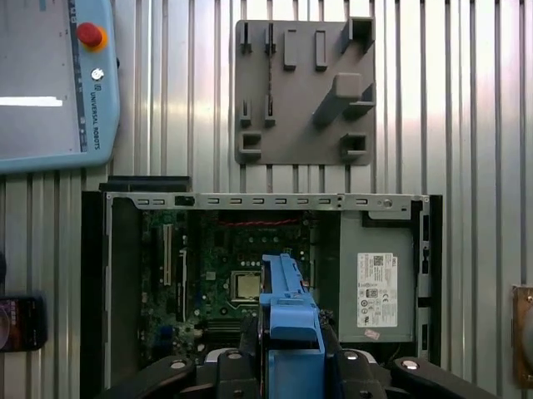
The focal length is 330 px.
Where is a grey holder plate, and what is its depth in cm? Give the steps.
Pixel: (315, 54)
Endpoints: (305, 22), (305, 164)
Apparent size = 164 - 22 = 142 px
Physical size: about 21.3 cm
Depth = focal length * physical size / apparent size = 330 * 21.3 / 142 = 49.5 cm
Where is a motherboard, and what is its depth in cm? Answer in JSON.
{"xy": [202, 263], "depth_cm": 47.7}
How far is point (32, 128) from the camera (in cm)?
45.7
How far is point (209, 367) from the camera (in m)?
0.109
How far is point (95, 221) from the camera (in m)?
0.320
